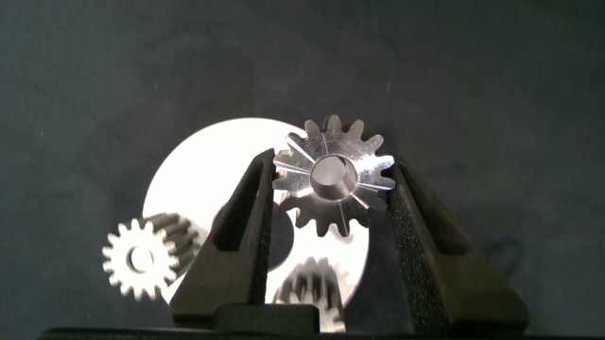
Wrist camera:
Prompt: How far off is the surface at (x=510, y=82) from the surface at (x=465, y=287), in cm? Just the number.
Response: 15.8

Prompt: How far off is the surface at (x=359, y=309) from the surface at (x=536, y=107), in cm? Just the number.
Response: 15.9

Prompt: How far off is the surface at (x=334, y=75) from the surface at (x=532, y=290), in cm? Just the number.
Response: 17.5

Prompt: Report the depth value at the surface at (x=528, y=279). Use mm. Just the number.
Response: 182

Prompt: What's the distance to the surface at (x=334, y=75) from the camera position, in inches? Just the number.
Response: 7.2

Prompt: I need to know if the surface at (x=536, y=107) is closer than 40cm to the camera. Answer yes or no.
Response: yes

